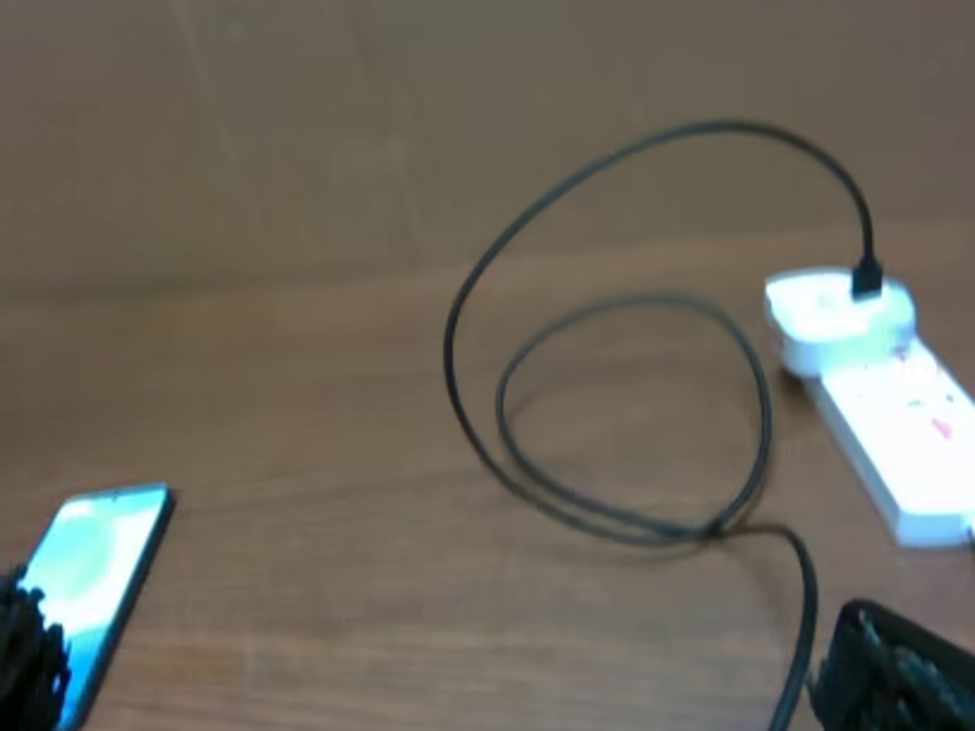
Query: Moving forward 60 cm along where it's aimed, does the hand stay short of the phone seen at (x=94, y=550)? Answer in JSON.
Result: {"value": false}
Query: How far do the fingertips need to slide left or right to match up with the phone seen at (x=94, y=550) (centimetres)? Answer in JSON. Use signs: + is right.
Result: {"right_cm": -20.6}
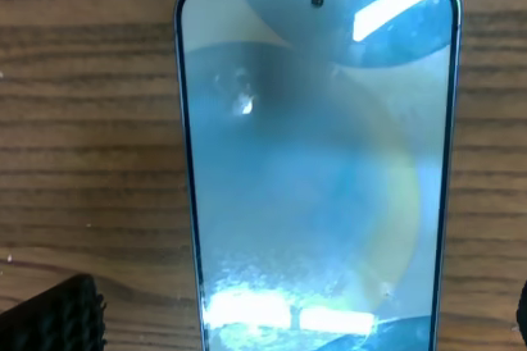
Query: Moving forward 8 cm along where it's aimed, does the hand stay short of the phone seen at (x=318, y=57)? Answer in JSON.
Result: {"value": false}
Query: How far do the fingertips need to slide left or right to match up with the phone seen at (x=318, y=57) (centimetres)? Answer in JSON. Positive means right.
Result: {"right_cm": 0.5}
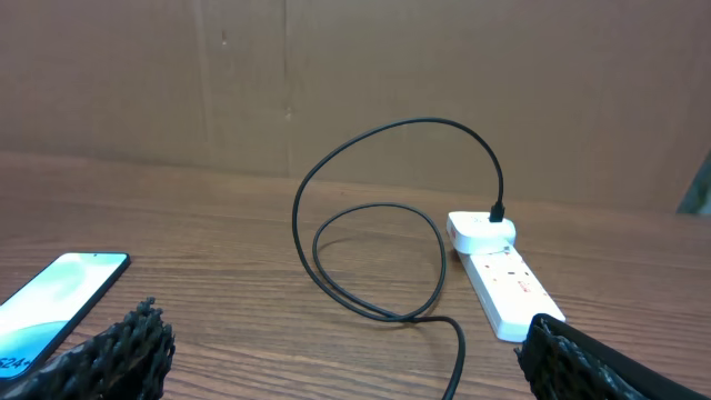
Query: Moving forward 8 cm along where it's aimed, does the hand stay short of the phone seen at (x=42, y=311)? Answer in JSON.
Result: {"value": true}
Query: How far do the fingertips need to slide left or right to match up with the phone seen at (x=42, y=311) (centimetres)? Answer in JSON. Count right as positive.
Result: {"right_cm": -27.8}
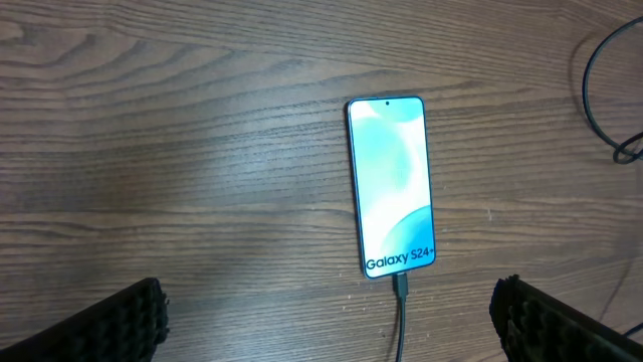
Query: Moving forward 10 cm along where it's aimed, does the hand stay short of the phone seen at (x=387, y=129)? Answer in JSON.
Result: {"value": true}
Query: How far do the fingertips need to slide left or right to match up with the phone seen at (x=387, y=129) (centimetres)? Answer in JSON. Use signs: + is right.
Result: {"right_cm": 5.6}
